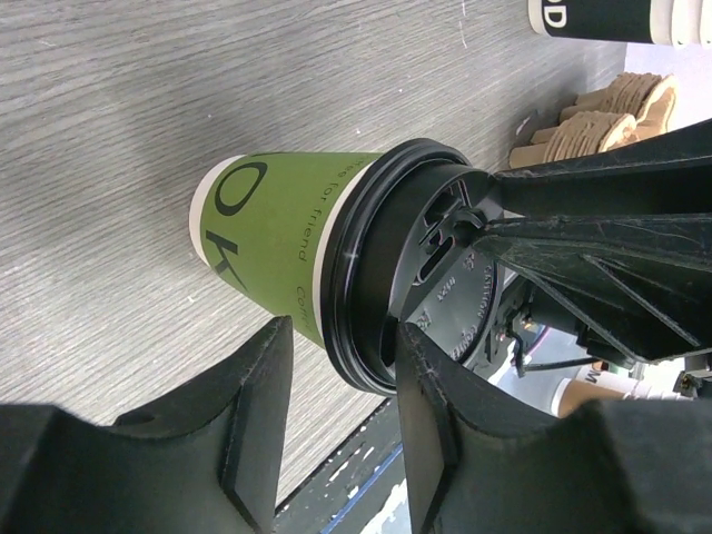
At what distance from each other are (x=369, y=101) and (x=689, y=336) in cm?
20.3

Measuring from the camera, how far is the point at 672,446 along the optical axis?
0.032 m

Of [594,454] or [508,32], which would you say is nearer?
[594,454]

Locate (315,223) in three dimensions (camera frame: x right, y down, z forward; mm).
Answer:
(-13, -14, 150)

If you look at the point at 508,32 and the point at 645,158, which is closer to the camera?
the point at 645,158

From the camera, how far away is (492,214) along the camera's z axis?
0.166 m

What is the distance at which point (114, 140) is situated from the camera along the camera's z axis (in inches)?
7.29

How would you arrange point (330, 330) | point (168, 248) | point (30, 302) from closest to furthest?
point (330, 330) → point (30, 302) → point (168, 248)

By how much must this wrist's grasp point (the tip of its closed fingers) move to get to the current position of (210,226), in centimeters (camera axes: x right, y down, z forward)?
(-5.5, -3.6, 4.9)

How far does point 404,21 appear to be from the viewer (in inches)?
11.38

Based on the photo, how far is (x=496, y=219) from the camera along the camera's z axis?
0.543ft

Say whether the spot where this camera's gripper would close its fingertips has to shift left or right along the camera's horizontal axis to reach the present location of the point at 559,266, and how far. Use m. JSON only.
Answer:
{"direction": "right", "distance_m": 0.074}

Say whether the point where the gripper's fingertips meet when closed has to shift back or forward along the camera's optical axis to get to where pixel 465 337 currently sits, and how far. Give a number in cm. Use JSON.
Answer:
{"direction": "forward", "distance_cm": 3.5}

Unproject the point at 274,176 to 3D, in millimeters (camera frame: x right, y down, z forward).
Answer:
(-31, -34, 181)

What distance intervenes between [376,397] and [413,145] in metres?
0.264

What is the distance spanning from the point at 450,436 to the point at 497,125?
383 mm

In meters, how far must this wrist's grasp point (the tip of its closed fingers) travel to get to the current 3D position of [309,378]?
0.173

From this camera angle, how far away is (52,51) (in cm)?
16.3

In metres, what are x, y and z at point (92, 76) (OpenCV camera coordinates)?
(-0.097, -0.070, 0.174)

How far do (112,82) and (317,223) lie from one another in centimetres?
10.2

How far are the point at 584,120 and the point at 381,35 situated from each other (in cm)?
21.6

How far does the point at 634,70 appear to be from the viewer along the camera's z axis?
0.633 m

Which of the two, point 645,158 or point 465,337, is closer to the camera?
point 645,158

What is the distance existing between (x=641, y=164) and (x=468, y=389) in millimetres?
108

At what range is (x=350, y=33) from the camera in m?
0.261

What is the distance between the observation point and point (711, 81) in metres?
0.599

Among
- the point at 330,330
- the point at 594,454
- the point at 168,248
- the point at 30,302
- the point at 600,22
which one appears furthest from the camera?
the point at 600,22
